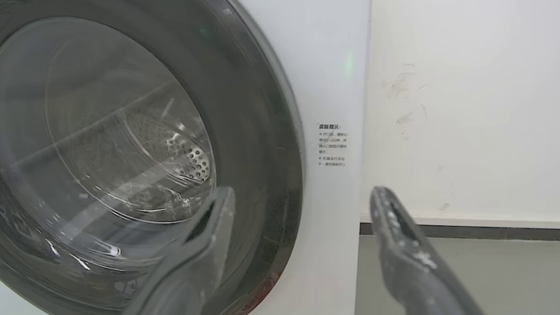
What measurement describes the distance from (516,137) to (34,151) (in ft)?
3.44

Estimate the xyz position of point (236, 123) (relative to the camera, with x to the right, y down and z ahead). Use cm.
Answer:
(-4.2, -3.2, 33.9)

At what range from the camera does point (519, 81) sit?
84.3 centimetres

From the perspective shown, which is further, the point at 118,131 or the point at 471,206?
the point at 471,206

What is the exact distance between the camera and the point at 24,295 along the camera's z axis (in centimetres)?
47.9

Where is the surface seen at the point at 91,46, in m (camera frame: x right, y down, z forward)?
(-0.209, -0.123, 0.397)

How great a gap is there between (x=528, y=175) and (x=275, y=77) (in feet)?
3.04

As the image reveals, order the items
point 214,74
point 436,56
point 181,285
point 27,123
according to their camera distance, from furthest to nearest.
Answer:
point 436,56 → point 27,123 → point 214,74 → point 181,285

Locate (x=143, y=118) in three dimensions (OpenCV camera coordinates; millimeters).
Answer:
(-173, -50, 450)

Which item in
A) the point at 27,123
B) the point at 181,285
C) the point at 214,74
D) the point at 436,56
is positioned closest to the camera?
the point at 181,285

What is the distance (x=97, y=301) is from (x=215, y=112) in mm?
323

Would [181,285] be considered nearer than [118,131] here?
Yes

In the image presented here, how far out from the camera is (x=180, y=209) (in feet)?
1.60

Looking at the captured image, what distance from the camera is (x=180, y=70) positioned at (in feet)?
1.12

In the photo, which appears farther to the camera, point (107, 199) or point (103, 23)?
point (107, 199)

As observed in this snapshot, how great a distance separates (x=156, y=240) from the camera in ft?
1.56

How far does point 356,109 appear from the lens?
0.35m

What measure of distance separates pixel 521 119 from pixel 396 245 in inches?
39.32

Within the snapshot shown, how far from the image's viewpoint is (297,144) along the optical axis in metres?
0.33

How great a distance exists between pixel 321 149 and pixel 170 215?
0.823ft

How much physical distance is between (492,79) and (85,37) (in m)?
0.89

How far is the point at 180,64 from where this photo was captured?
13.33 inches

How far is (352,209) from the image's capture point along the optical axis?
0.40 metres
